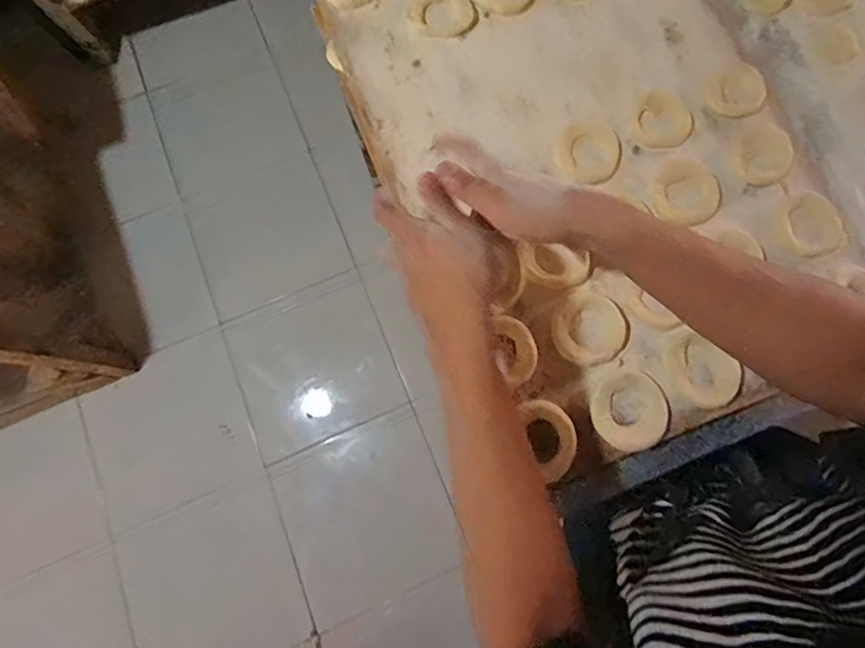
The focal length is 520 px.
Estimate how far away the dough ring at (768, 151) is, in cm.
54.1
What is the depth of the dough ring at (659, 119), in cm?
54.7
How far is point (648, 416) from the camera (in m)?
0.47
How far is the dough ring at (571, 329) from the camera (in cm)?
49.0
